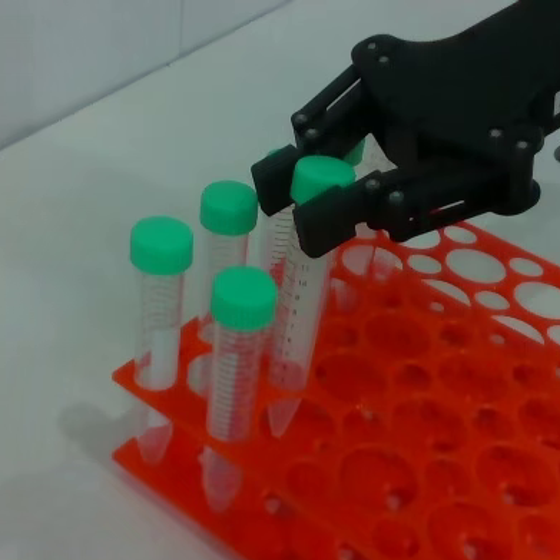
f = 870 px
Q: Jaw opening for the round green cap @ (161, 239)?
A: 1.9cm
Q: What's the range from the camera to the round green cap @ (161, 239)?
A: I'd say 27.2cm.
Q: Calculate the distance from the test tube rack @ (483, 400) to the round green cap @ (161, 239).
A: roughly 15.7cm
